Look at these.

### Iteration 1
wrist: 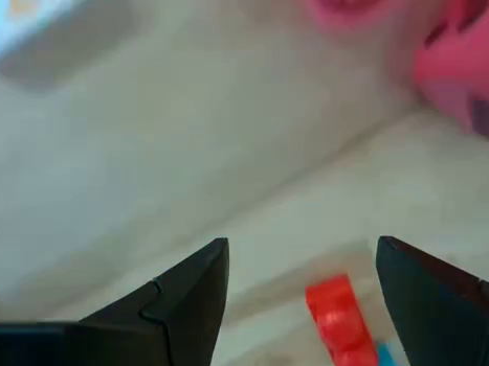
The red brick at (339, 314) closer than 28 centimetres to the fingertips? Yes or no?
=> yes

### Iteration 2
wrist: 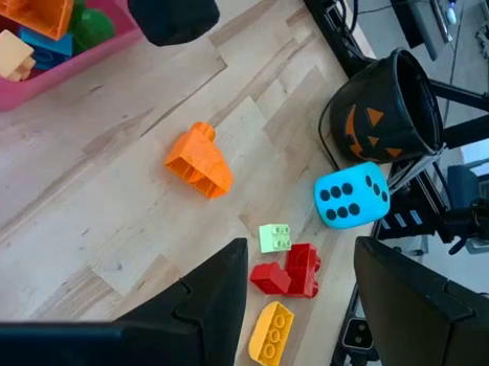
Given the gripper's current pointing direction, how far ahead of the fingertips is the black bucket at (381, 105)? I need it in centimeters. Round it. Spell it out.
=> forty centimetres

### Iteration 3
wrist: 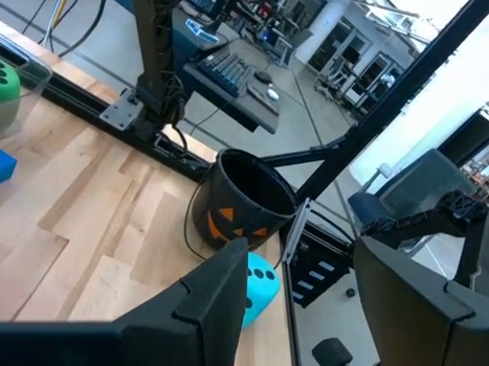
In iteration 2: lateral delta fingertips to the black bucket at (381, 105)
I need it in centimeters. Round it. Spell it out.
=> right by fourteen centimetres
